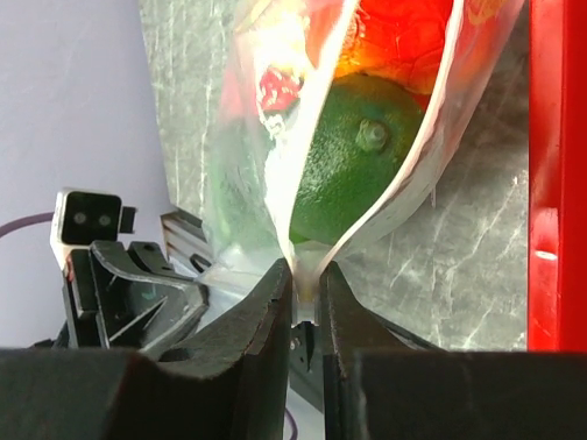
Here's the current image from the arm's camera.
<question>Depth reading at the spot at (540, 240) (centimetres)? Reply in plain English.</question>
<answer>About 16.1 centimetres from the camera.</answer>
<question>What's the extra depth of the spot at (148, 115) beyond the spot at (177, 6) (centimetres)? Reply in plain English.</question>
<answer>That's about 16.7 centimetres.</answer>
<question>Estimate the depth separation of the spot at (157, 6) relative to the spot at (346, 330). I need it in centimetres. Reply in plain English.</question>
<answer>The spot at (157, 6) is 49.2 centimetres farther back.</answer>
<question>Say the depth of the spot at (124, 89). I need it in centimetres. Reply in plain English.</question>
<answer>Approximately 67.4 centimetres.</answer>
